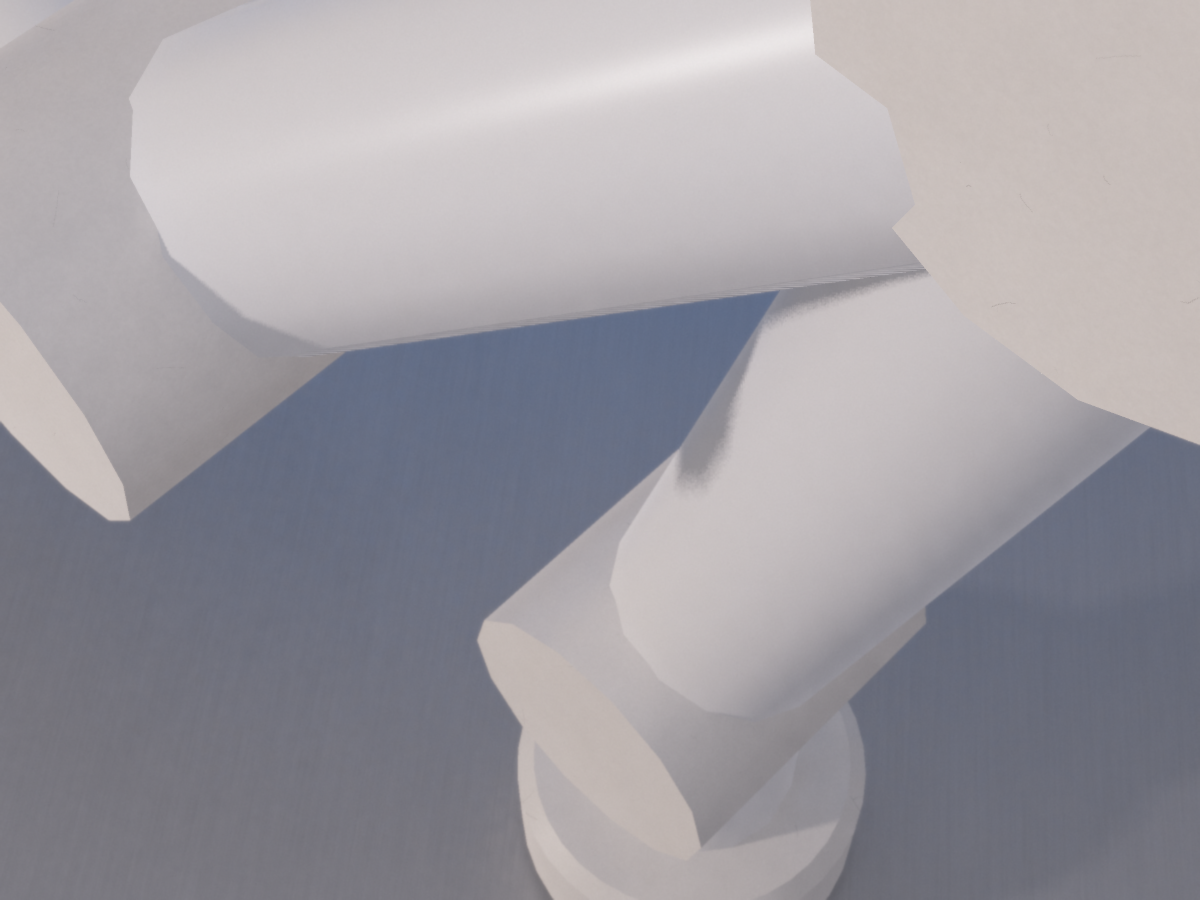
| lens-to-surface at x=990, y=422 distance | 22.4 centimetres |
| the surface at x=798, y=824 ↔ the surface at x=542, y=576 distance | 10.3 centimetres |
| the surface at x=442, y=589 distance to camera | 51.8 centimetres |
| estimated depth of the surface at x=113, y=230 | 24.4 centimetres |
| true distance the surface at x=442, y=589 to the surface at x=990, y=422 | 31.0 centimetres |
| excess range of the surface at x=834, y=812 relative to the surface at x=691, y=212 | 24.8 centimetres |
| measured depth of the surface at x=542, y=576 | 38.6 centimetres |
